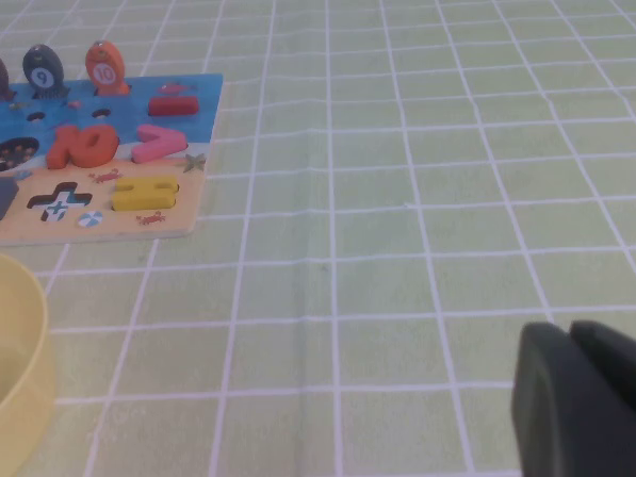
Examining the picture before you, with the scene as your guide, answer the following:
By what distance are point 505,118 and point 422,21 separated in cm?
15.7

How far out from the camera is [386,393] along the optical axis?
0.862 feet

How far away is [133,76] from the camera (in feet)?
1.627

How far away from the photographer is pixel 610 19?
19.74 inches

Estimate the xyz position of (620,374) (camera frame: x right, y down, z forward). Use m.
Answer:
(0.044, 0.020, 0.094)

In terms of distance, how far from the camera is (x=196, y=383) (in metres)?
0.274

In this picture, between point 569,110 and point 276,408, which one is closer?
point 276,408

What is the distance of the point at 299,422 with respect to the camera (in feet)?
0.837

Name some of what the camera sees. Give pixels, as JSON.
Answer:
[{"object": "yellow bowl", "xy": [10, 389]}]

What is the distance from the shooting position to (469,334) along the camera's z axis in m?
0.282

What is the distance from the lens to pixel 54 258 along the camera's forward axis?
34.4cm

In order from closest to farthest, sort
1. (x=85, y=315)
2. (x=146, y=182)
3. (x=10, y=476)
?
(x=10, y=476) → (x=85, y=315) → (x=146, y=182)

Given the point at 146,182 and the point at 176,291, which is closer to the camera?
the point at 176,291

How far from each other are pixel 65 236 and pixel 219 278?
9.7 cm

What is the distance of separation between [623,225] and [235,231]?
200 mm

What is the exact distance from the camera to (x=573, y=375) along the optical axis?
9.2cm

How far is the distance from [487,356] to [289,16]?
1.264 ft

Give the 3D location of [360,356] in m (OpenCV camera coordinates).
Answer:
(0.018, 0.051, 0.278)
